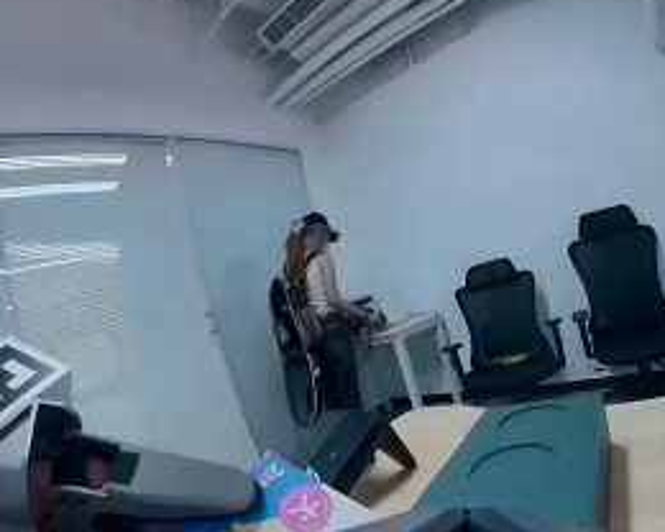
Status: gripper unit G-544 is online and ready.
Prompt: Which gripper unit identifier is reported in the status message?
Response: The reported gripper unit identifier is G-544.

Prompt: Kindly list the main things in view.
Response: Person, two black chairs, white table, glass panels, green box-like object, blue package, black object, gripper

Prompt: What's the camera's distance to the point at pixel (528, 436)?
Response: approximately 0.32 metres

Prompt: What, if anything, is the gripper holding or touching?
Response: The gripper appears to be touching or very near a blue package with a pink circle on it, but a firm hold is not evident.

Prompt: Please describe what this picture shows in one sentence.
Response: A tilted view of an office-like room shows a person in a dark cap standing at a small white table near frosted glass panels, with two black office chairs along the wall and several objects on a wooden surface in the foreground.

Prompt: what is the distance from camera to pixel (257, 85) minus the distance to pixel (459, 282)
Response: approximately 0.70 metres

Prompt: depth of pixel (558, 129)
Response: approximately 2.08 metres

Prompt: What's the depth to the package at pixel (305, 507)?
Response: approximately 0.20 metres

